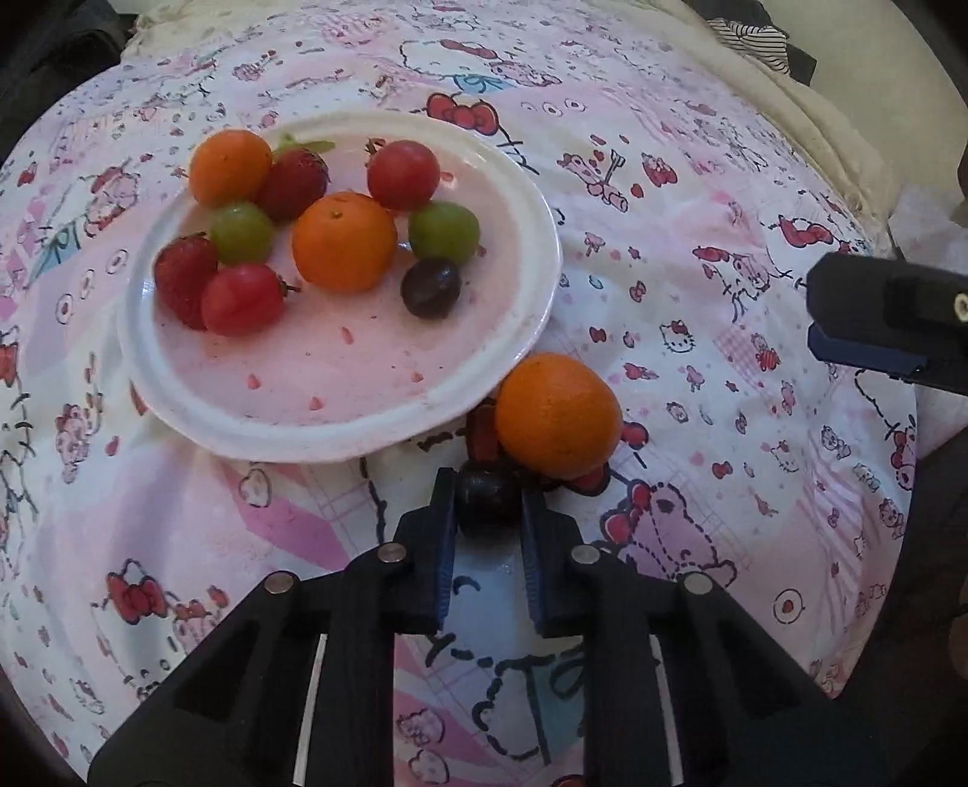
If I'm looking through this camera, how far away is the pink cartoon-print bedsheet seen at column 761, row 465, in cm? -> 12.9cm.
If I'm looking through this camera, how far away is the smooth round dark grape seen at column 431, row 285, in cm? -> 13.9cm.
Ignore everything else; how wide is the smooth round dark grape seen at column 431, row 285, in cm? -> 2.4cm.
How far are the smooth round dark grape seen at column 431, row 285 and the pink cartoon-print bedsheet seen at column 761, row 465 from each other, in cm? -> 16.0cm.
